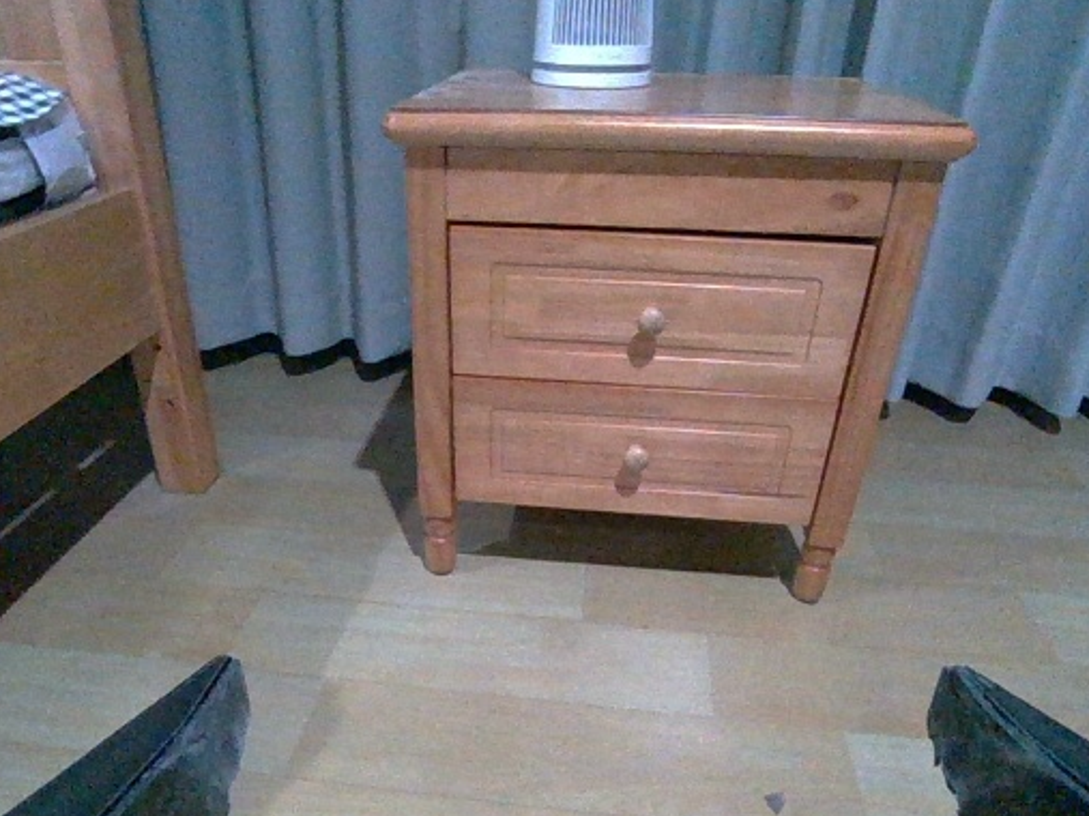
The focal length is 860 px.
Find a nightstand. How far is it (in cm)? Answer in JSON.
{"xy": [669, 271], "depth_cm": 75.3}
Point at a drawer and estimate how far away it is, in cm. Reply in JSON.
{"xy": [602, 308], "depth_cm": 77.7}
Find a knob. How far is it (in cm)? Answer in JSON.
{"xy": [654, 321], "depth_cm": 77.1}
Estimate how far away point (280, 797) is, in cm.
72.0
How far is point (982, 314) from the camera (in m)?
1.179
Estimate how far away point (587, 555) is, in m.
1.027
